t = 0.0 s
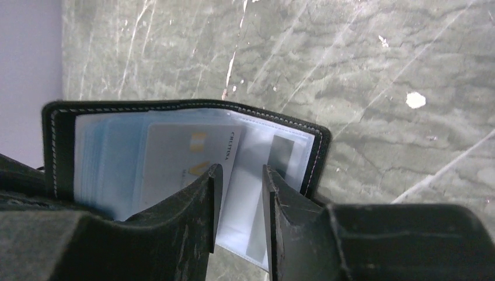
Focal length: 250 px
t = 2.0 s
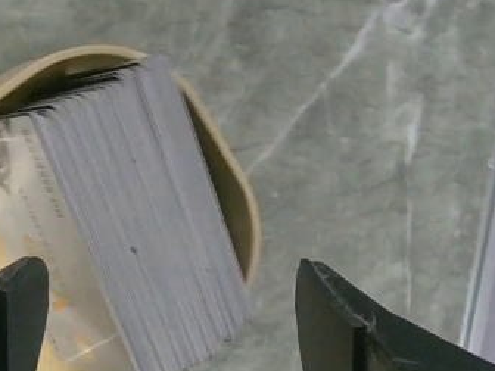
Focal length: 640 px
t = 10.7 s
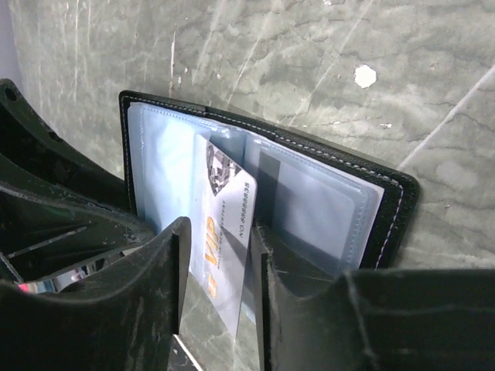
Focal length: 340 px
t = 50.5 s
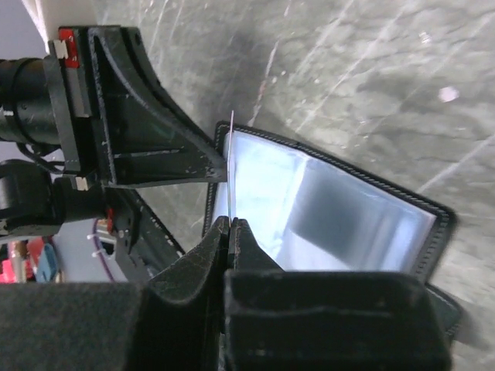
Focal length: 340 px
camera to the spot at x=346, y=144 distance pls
19.7 cm
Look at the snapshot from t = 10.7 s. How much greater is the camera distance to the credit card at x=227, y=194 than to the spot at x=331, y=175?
2.8 cm
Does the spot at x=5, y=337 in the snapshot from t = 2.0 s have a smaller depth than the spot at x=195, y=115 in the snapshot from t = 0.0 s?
yep
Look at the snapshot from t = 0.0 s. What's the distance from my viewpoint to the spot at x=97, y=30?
36.0 cm
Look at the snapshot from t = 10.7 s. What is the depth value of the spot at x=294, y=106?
13.0 cm
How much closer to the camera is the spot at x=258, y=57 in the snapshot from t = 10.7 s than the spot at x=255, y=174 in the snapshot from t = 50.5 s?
11.6 cm
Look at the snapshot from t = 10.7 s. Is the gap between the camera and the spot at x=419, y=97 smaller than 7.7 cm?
nope
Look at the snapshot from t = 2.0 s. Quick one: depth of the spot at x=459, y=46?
31.0 cm
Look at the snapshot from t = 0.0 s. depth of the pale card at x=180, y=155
13.7 cm
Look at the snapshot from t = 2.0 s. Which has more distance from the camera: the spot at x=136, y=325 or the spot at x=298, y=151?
the spot at x=298, y=151
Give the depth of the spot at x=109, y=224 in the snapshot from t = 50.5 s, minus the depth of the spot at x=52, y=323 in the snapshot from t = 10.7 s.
42.5 cm
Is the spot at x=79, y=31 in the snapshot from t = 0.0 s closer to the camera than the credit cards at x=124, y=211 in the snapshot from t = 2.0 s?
nope
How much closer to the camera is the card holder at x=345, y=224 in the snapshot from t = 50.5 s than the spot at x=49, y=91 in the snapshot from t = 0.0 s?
33.9 cm
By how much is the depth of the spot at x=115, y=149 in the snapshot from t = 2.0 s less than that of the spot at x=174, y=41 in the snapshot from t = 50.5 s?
15.6 cm
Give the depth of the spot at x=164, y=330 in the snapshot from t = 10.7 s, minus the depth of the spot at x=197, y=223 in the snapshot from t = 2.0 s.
-8.7 cm
